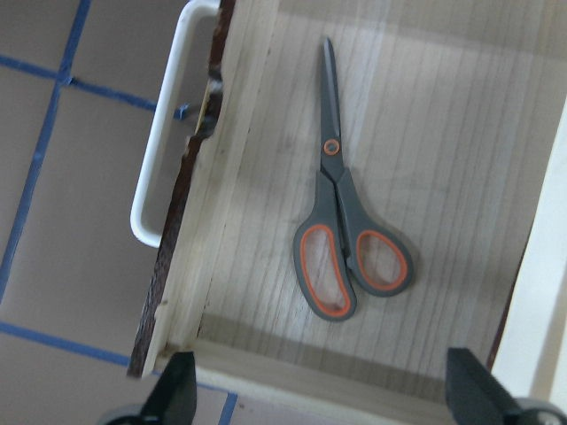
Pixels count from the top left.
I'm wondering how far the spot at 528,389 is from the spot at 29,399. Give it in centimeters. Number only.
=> 41.5
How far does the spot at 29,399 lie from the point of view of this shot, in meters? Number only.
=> 0.384
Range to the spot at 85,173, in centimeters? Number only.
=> 39.0
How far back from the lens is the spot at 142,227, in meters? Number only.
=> 0.254
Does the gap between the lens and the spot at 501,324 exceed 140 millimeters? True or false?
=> true
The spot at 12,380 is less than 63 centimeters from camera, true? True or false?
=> true
